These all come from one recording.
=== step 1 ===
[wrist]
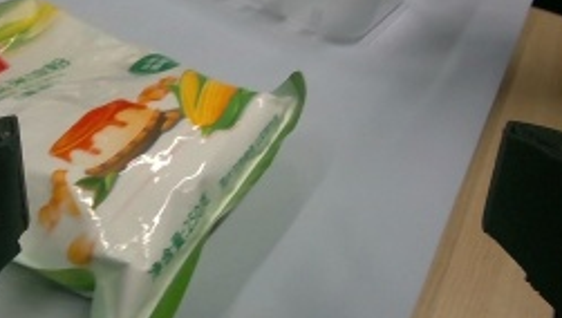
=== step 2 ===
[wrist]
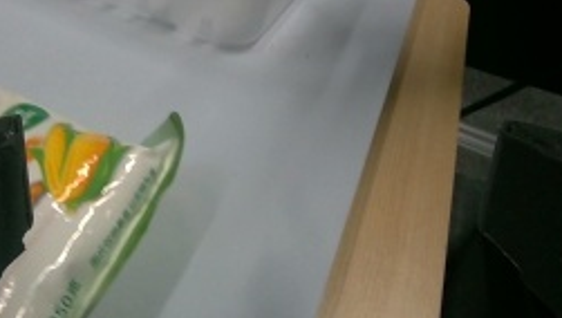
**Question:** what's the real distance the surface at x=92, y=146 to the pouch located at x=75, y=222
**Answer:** About 3.6 centimetres

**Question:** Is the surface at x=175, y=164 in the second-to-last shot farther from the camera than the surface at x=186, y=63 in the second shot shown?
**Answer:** Nope

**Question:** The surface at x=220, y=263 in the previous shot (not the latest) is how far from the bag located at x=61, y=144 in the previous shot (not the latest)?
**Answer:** About 7.6 centimetres

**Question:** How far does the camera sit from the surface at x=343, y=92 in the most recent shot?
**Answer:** About 31.7 centimetres

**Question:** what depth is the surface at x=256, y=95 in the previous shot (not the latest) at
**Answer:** About 20.6 centimetres

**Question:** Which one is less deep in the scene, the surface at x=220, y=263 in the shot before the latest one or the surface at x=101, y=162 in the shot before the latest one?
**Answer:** The surface at x=101, y=162 in the shot before the latest one

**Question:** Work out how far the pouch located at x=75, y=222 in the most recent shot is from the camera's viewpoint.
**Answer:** About 16.1 centimetres

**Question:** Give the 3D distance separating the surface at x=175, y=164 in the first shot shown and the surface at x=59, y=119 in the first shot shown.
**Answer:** About 5.1 centimetres

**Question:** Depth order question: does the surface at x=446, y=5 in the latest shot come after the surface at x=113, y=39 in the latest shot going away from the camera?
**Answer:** Yep

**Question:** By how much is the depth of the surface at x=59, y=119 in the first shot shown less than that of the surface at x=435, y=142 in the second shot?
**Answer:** 13.0 centimetres

